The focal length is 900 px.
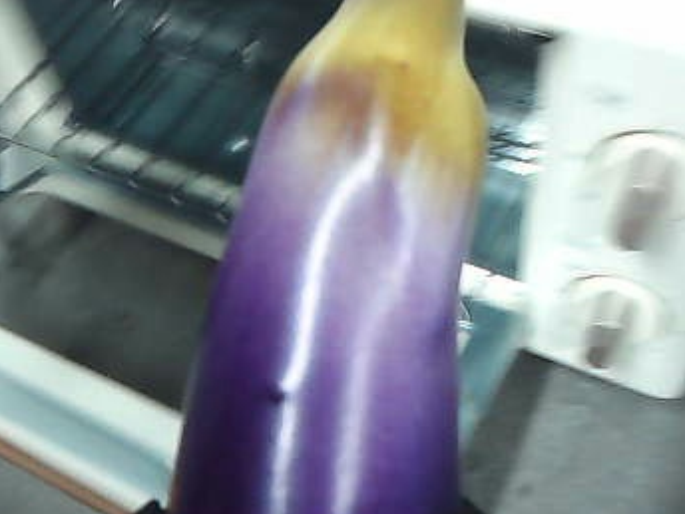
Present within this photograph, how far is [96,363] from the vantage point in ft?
1.47

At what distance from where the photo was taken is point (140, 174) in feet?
1.52

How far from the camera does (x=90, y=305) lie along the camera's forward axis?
0.47 m

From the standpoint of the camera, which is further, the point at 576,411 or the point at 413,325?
the point at 576,411

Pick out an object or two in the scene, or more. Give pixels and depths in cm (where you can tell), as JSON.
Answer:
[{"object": "glossy purple eggplant", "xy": [323, 377], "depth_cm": 9.2}, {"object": "wire rack", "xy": [146, 98]}]

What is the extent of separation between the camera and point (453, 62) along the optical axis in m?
0.11

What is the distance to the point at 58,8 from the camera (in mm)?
450

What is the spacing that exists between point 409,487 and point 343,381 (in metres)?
0.01

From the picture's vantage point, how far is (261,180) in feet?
0.34

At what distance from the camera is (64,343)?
0.46m

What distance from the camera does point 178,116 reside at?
1.539ft

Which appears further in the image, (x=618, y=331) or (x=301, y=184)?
(x=618, y=331)

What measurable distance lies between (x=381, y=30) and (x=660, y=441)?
0.34 m

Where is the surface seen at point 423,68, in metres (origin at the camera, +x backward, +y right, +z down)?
(-0.103, 0.009, -0.021)

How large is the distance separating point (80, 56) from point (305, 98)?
0.40m

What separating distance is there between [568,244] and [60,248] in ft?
0.95

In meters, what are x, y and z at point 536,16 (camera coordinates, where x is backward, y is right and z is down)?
(-0.269, 0.056, -0.069)

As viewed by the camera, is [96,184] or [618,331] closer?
[618,331]
